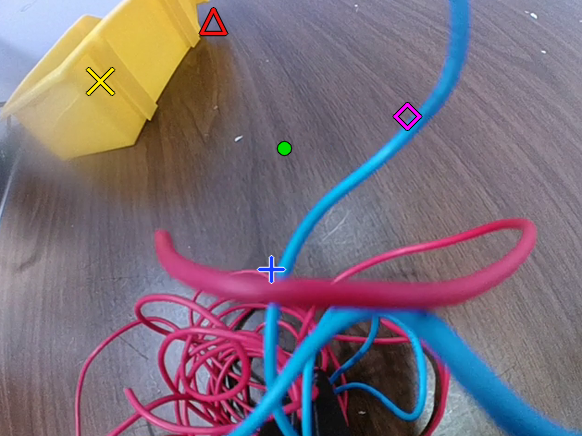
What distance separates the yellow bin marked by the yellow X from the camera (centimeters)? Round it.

16 centimeters.

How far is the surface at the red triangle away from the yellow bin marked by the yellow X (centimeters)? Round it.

16 centimeters.

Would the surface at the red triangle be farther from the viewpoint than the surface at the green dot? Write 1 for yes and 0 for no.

1

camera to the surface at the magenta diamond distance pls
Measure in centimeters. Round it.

14 centimeters.

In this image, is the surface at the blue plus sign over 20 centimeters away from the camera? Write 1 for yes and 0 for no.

0

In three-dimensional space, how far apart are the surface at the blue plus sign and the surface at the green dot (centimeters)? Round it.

6 centimeters.

